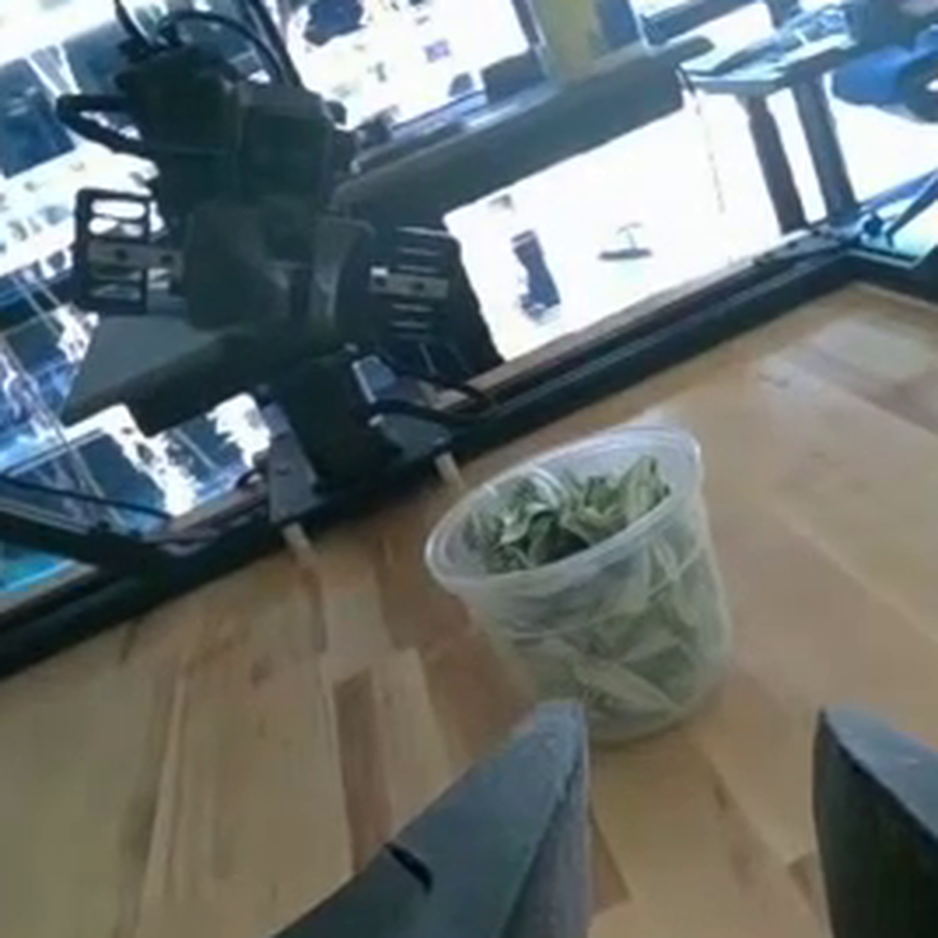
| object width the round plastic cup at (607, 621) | 8.4 centimeters |
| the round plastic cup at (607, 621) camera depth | 38.8 centimeters |
